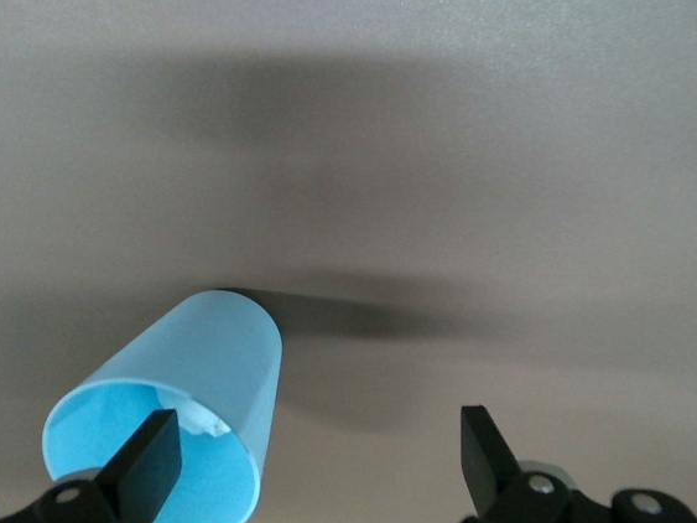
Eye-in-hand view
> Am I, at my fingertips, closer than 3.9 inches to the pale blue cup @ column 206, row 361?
Yes.
